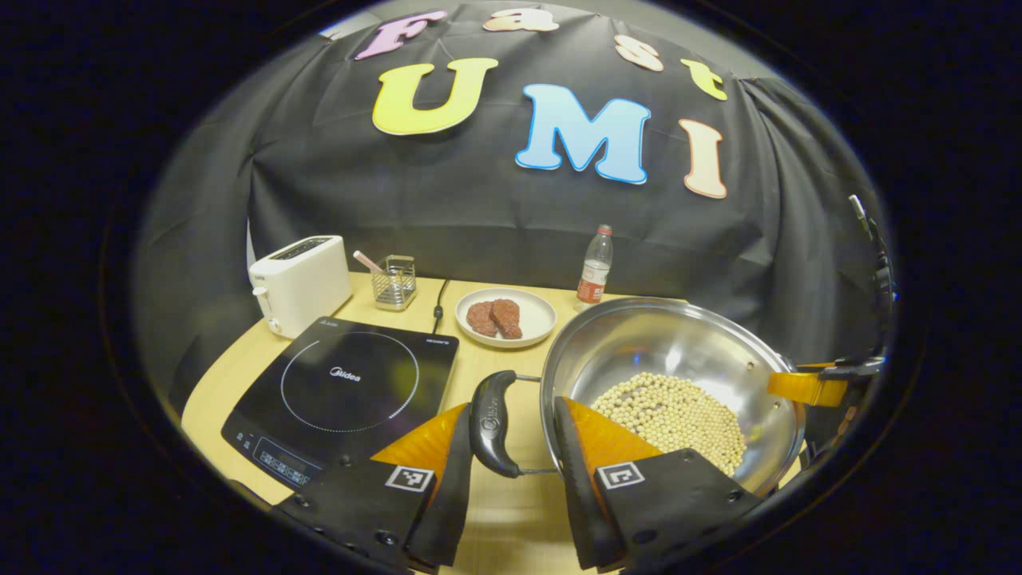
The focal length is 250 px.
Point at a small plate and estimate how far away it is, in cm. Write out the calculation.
Position in the image: (537, 318)
Opposite edges: (456, 315), (556, 321)
Apparent span = sqrt((556 - 456)^2 + (321 - 315)^2) = 100 px
Physical span ≈ 21.7 cm
Depth = focal length * physical span / apparent span = 250 * 21.7 / 100 = 54.2 cm
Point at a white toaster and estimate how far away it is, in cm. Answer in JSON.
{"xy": [299, 278], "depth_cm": 37.0}
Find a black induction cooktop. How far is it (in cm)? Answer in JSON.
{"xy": [346, 392], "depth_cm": 25.8}
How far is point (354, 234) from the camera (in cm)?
64.4
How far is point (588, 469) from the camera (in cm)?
7.0
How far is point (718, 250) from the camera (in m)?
0.660
